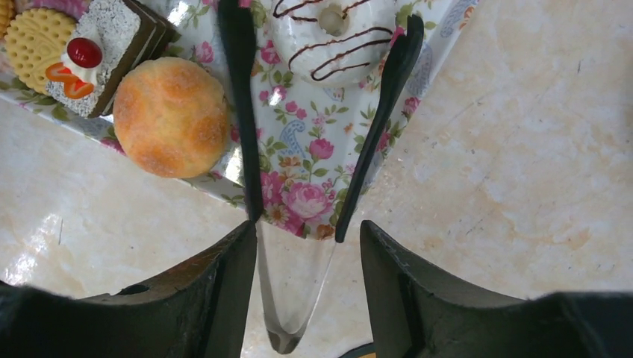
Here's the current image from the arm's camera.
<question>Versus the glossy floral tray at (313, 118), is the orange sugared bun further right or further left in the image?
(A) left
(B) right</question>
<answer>A</answer>
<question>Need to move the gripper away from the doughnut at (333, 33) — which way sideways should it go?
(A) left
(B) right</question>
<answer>A</answer>
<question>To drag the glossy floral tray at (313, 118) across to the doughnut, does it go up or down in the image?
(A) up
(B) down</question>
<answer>A</answer>
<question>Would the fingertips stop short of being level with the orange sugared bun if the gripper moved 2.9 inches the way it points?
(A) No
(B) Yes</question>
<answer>A</answer>
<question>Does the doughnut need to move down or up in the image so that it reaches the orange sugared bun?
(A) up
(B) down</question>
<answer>B</answer>
